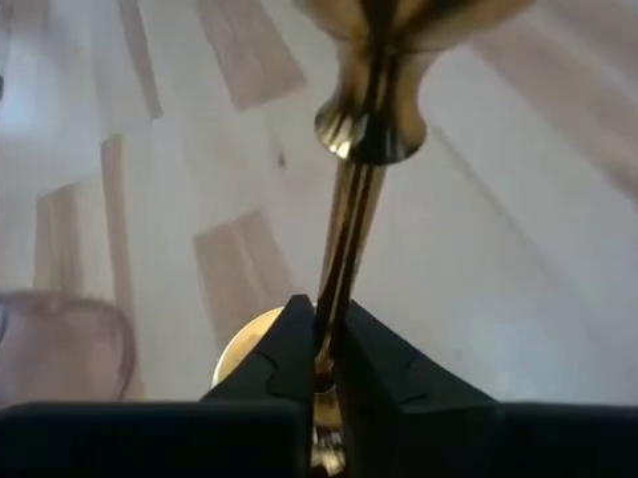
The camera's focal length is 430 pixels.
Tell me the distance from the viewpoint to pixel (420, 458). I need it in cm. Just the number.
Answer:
5
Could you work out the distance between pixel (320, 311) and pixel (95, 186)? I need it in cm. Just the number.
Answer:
20
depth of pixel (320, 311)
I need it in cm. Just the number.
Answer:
9
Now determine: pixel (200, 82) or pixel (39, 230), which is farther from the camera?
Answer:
pixel (200, 82)
